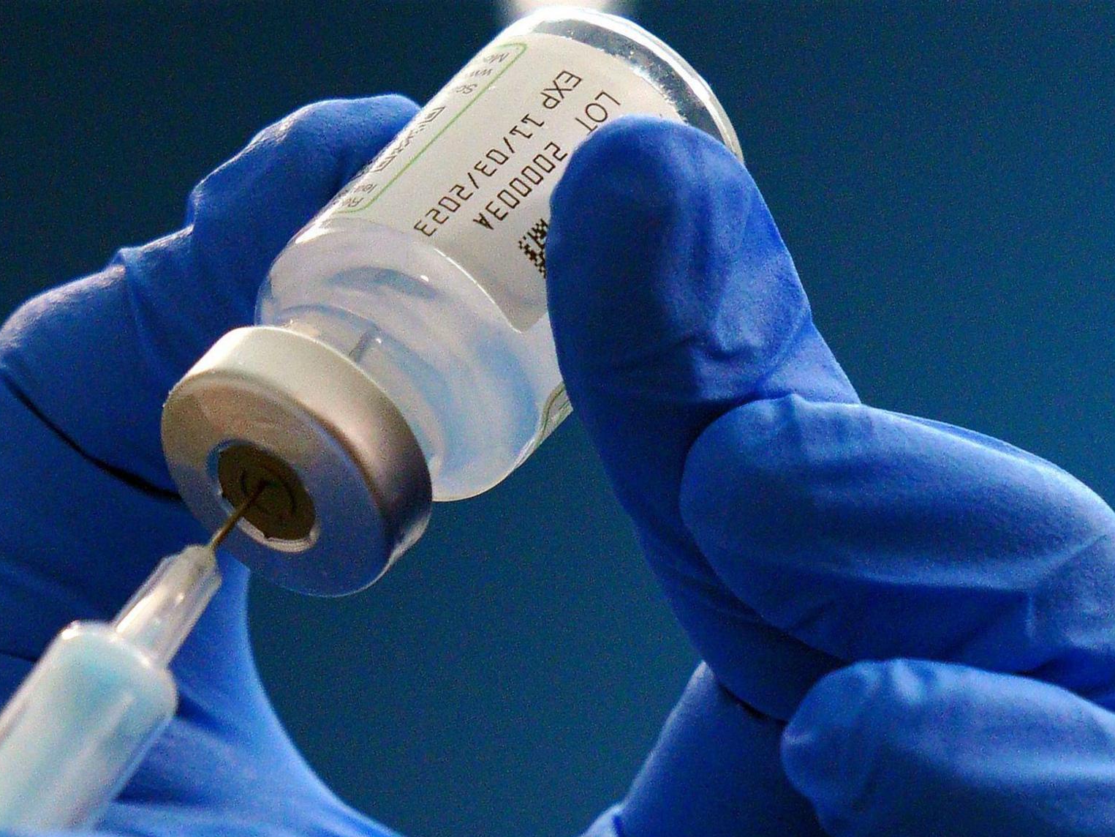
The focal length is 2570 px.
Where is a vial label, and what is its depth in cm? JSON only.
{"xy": [497, 158], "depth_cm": 19.5}
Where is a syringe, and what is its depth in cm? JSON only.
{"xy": [80, 712], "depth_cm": 16.4}
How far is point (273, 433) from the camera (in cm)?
18.6
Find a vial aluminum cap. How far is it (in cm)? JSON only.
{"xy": [297, 460], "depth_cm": 18.6}
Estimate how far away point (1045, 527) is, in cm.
19.5
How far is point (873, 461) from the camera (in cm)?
19.1
